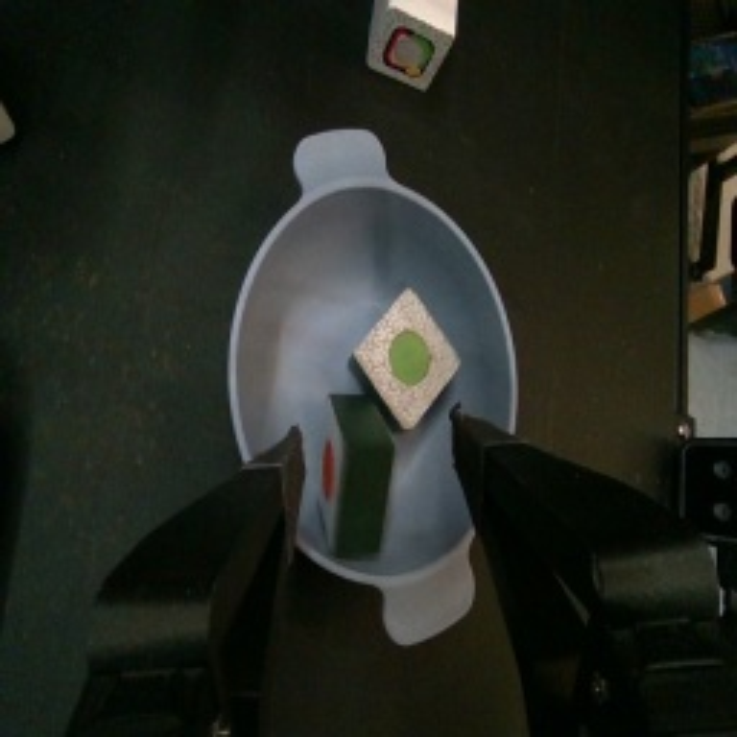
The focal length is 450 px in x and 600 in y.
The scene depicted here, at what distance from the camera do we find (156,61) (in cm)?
20.8

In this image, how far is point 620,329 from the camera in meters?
0.276

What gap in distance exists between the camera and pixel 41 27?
19.7cm

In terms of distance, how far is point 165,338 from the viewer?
19.8 cm

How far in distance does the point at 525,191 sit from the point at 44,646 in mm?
285

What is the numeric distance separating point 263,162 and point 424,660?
198 millimetres

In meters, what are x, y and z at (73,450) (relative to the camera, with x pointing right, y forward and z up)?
(-0.122, 0.184, -0.024)

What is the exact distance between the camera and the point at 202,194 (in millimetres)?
208

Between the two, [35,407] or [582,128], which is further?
[582,128]

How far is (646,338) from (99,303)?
0.303 m

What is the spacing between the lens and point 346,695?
208mm

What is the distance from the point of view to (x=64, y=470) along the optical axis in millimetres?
182

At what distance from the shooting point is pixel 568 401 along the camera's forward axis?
259 mm

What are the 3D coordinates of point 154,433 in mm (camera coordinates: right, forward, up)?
(-93, 193, -20)

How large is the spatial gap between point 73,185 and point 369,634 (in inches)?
7.94

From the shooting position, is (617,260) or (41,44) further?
(617,260)

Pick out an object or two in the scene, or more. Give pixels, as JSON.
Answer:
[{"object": "pale-blue bowl", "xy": [375, 361]}]
